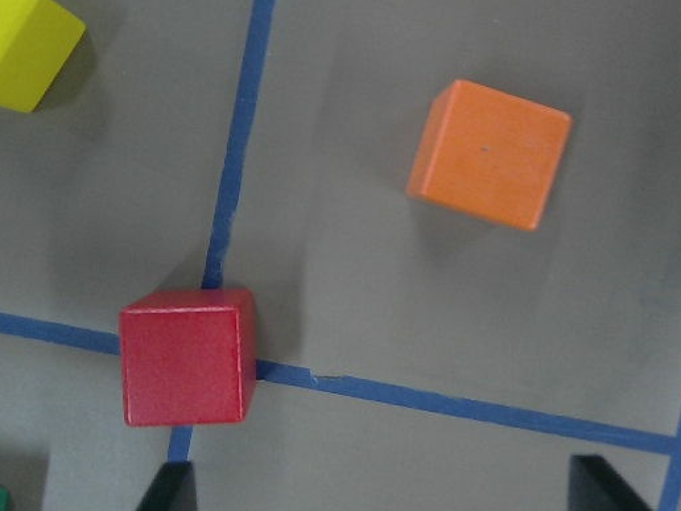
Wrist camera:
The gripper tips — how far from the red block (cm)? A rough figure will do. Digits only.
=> 11
